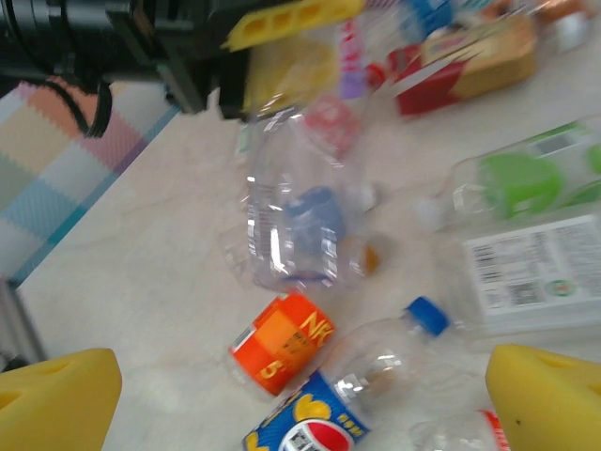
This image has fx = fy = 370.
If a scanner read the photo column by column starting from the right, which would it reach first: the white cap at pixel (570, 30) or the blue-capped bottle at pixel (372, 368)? the white cap
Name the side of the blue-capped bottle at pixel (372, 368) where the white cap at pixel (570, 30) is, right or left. right
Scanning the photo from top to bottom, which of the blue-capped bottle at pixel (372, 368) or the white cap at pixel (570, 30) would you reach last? the blue-capped bottle
